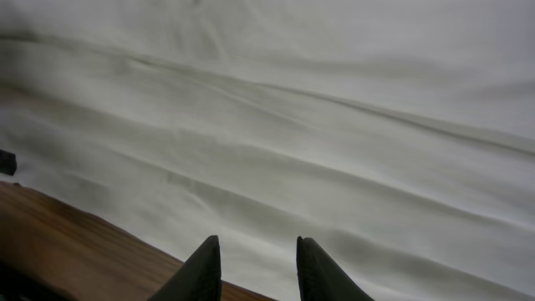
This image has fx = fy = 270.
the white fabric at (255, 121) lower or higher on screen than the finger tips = higher
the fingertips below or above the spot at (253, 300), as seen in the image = above
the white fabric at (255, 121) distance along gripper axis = 5.9cm
